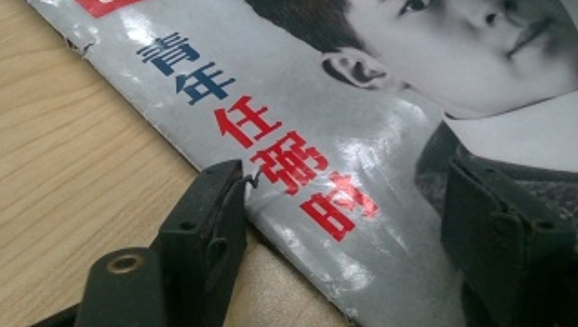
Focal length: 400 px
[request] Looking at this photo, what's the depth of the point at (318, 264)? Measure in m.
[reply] 0.102 m
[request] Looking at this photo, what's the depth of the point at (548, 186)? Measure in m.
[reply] 0.097 m
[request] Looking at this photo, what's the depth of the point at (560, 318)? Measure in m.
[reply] 0.063 m
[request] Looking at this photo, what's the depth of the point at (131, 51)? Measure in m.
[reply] 0.138 m
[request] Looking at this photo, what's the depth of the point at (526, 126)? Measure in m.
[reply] 0.111 m
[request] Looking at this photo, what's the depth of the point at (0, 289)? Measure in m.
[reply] 0.102 m
